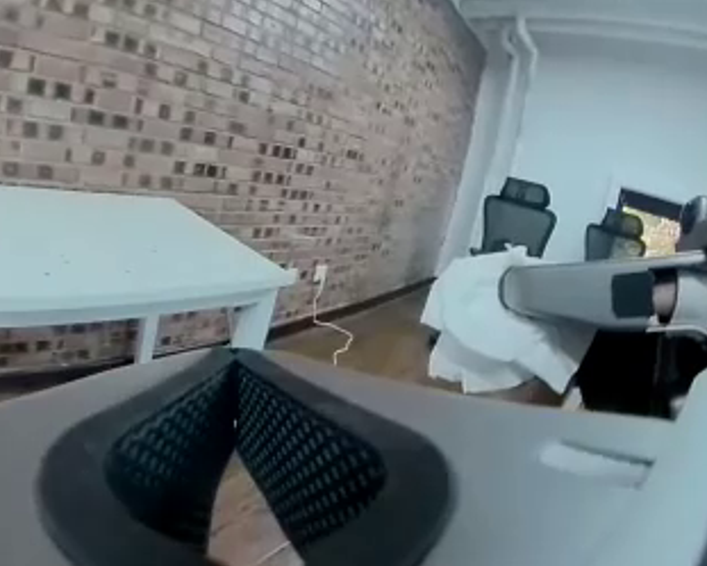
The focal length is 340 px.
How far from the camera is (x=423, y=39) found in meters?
1.989

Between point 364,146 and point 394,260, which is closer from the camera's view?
point 364,146

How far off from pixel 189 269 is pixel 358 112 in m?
1.423

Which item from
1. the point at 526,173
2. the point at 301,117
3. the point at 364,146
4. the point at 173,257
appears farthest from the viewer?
the point at 526,173

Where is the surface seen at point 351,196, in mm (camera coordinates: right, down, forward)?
(0, -468, 1892)

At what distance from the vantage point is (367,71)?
160.4 centimetres

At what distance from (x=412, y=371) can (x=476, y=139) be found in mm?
2415

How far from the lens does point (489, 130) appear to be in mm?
3257

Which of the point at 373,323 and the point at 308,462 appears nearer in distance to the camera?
the point at 308,462

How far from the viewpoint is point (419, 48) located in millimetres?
1974

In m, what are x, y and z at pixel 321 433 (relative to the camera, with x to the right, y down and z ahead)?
(-0.006, 0.035, 0.083)

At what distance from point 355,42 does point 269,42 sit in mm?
588

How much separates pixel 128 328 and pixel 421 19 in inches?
95.70

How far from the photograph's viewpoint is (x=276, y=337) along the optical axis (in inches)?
73.85

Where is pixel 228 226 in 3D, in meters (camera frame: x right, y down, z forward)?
(-0.482, -0.211, 1.274)

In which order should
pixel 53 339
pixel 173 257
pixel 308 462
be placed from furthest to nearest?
pixel 53 339
pixel 173 257
pixel 308 462

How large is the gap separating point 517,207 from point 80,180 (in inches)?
99.78

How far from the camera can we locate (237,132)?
3.657 feet

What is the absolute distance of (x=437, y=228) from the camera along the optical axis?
3288 millimetres

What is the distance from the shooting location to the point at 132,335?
1.123 m

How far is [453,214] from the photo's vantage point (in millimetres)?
3540

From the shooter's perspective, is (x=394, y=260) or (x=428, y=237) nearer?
(x=394, y=260)

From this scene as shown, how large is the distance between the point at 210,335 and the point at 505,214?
6.706 feet
